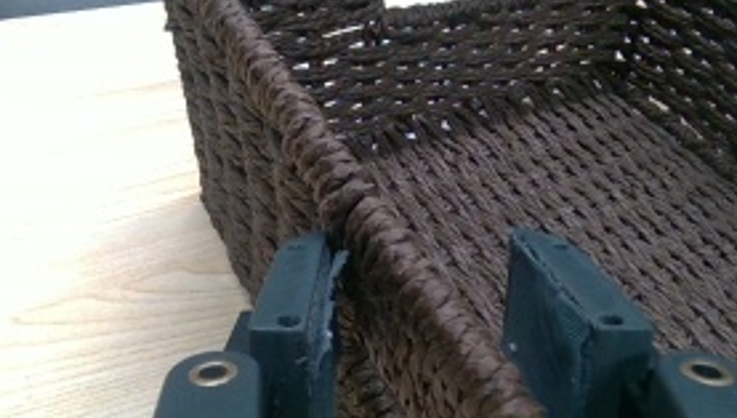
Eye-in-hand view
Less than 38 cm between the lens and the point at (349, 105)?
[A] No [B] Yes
B
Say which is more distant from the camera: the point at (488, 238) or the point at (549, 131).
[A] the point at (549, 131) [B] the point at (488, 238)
A
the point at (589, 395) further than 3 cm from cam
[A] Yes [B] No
A
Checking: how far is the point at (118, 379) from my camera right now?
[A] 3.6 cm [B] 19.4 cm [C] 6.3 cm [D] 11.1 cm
B
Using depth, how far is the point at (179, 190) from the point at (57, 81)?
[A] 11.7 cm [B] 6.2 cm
A
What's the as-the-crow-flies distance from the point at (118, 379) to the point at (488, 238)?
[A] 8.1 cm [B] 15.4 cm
B
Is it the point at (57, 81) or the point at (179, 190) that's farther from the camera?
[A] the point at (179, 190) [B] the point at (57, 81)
B
